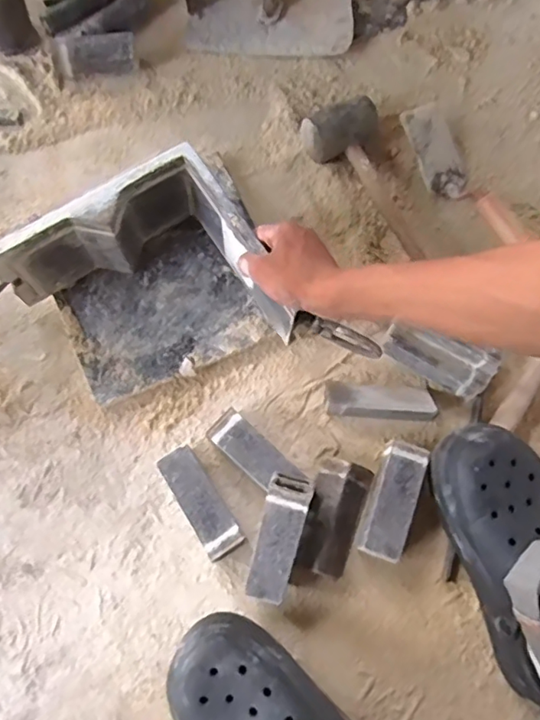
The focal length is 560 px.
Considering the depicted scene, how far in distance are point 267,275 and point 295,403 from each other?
181 mm

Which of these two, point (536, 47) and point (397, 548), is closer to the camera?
point (397, 548)

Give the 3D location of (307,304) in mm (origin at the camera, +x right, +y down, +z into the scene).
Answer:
(33, -50, 498)

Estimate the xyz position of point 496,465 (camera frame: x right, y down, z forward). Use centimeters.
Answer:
(21.6, 10.0, 53.0)

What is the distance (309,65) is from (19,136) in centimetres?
39.1

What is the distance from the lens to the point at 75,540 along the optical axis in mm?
578

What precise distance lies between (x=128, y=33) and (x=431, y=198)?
44.0cm

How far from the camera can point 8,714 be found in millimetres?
537

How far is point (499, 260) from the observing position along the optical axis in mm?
379

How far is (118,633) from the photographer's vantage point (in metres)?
0.551

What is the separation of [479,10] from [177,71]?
0.439 m

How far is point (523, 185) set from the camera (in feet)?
2.435

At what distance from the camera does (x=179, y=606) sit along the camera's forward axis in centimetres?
55.9

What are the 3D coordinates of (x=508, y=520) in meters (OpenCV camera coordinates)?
(0.221, 0.149, 0.515)

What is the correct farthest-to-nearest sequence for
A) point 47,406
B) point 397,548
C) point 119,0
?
point 119,0 > point 47,406 > point 397,548

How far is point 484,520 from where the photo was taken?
522mm

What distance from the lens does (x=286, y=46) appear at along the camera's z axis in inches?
29.37

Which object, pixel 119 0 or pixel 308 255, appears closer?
pixel 308 255

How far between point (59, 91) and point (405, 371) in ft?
1.878

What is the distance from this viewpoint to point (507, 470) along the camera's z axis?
20.88 inches

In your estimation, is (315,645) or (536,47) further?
(536,47)

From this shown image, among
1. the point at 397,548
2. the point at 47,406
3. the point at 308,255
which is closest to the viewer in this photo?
the point at 308,255

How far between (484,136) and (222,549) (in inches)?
24.30
